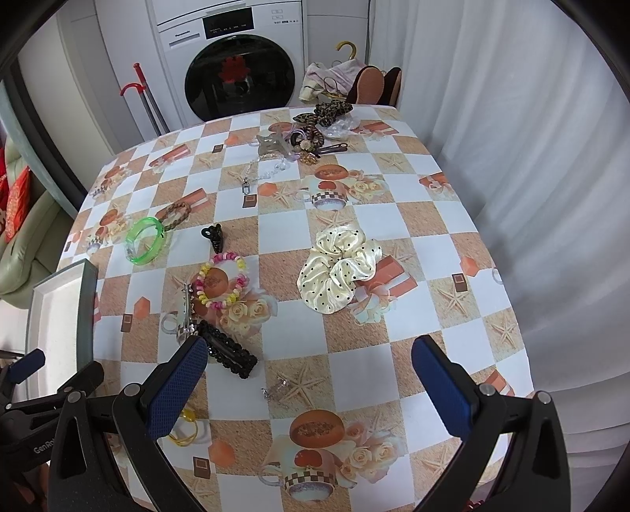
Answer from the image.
longest dimension the cream polka-dot satin scrunchie seen at (342, 256)
Answer:
9.5 cm.
Report the depth value at the black beaded hair clip seen at (228, 353).
Answer:
23.0 cm.
